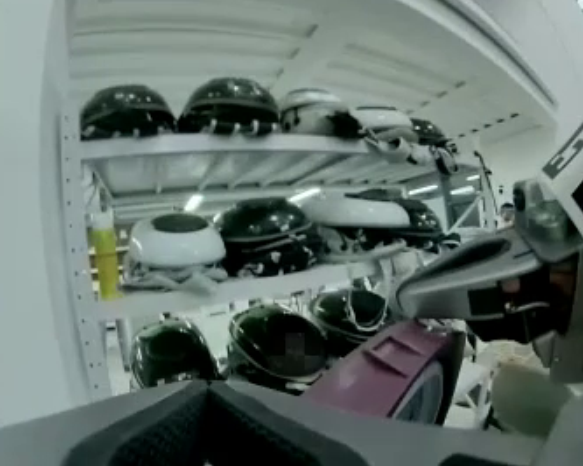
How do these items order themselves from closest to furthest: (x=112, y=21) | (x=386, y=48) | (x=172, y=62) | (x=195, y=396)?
(x=195, y=396), (x=112, y=21), (x=172, y=62), (x=386, y=48)

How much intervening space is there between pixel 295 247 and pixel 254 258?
0.119 meters

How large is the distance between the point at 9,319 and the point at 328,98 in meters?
1.116

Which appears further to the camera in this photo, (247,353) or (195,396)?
(247,353)

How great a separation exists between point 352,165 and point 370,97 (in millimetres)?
1874

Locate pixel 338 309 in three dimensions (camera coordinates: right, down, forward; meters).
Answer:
(0.205, 0.312, 1.115)

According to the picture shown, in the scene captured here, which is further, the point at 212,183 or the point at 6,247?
the point at 212,183

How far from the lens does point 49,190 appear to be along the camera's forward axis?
0.418 metres

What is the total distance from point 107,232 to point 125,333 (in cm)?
66.0

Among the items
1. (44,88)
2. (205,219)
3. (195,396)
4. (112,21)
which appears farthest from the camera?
(112,21)

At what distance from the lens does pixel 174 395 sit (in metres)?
0.083

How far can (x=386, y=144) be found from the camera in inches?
38.50

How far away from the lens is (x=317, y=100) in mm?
899

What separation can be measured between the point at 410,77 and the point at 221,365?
2806 mm

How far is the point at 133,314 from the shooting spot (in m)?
0.541

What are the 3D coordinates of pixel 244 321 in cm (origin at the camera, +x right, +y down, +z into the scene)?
(-17.4, 34.8, 99.7)

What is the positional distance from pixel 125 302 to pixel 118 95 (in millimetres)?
538

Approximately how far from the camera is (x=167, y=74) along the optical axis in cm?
164.4

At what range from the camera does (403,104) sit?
2.937m

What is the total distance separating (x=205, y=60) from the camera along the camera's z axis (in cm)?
163.6

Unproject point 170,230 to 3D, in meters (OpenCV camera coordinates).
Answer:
(-0.326, -0.011, 0.671)

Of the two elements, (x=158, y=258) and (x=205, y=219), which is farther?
(x=205, y=219)

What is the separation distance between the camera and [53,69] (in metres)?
0.443
